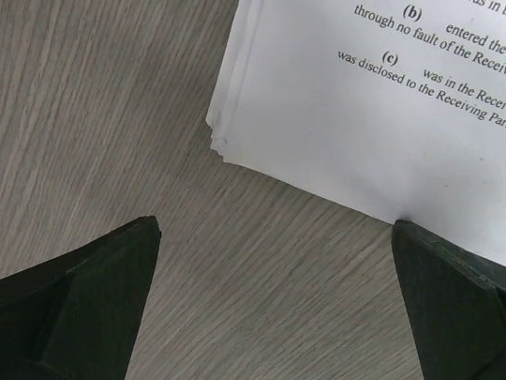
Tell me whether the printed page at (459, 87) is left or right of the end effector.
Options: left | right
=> right
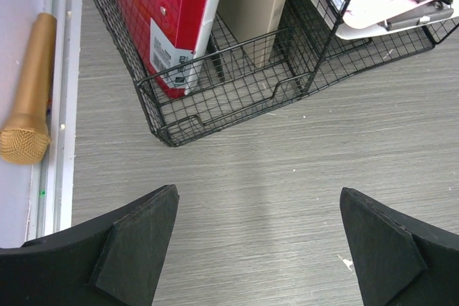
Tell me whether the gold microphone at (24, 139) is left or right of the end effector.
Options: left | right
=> left
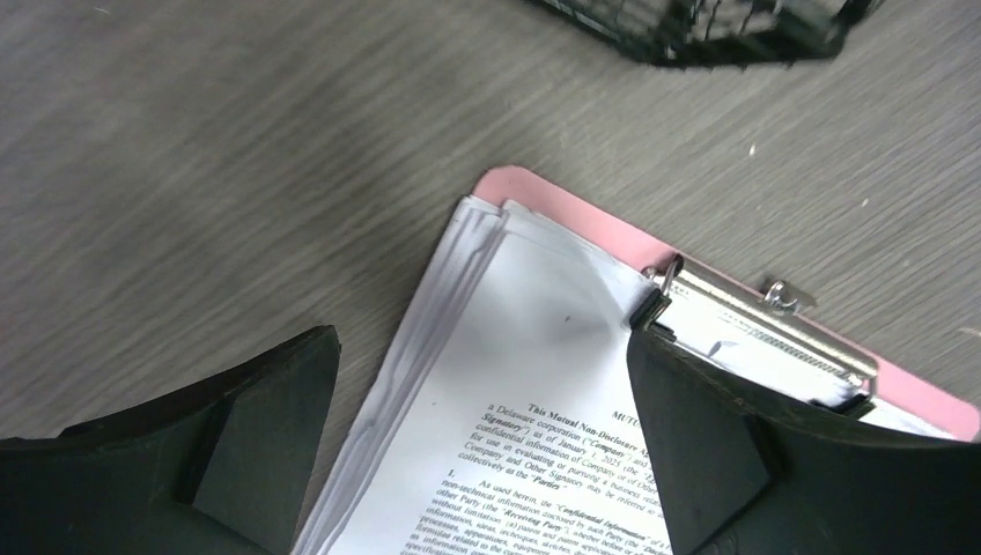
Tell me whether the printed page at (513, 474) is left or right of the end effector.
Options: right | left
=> right
